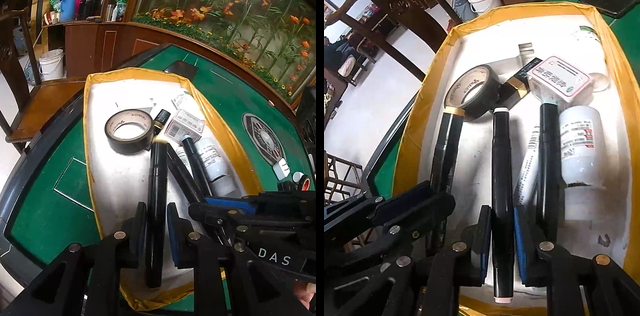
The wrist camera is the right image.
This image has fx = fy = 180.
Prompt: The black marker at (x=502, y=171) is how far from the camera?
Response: Approximately 0.124 m.

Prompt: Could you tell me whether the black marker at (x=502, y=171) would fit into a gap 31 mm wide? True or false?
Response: true

